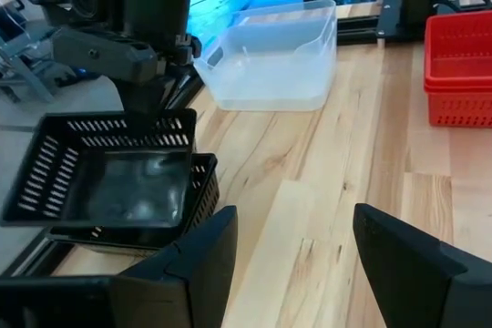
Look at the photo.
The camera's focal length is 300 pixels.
Distance from the fingertips to the black basket @ (96, 174): 11.8 in.
